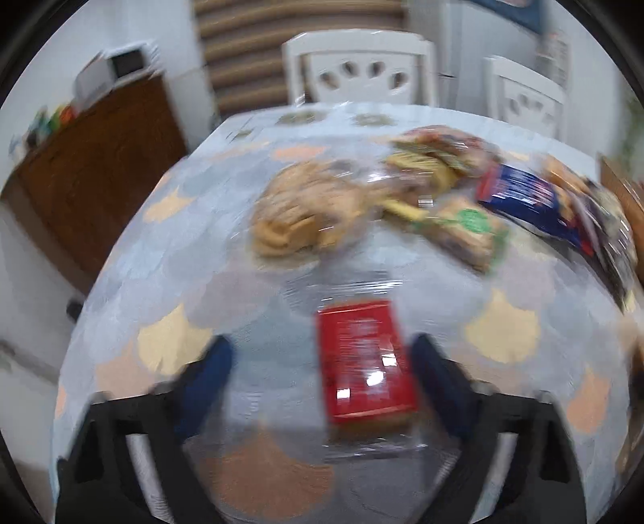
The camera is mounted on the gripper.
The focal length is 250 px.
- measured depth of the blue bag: 14.2 cm
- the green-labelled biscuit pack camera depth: 13.0 cm
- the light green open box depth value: Not in frame
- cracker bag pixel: (306,210)
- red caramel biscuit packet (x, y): (364,359)
